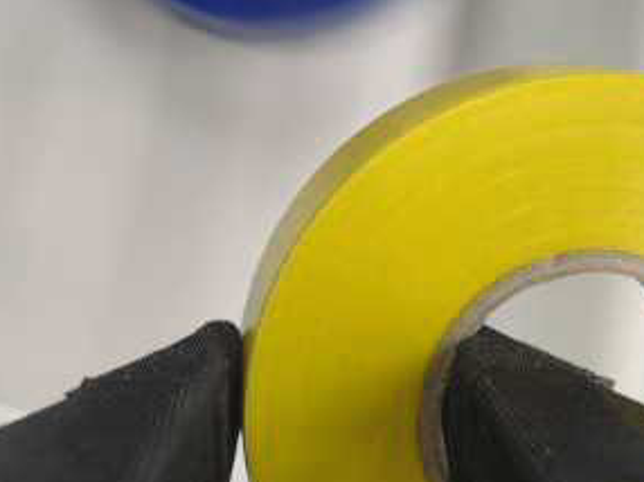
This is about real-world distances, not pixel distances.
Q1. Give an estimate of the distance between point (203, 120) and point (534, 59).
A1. about 6.0 cm

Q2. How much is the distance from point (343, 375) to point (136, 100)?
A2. about 13.2 cm

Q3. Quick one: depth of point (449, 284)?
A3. about 13.6 cm

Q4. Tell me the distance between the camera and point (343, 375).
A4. about 13.7 cm

